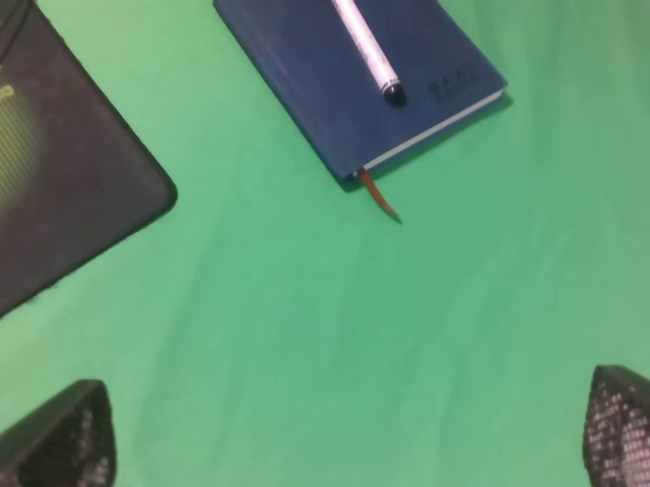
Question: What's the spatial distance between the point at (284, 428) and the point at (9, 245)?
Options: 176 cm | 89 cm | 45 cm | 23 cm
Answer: 23 cm

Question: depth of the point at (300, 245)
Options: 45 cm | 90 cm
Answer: 45 cm

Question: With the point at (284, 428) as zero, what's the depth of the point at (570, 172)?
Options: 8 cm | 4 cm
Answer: 8 cm

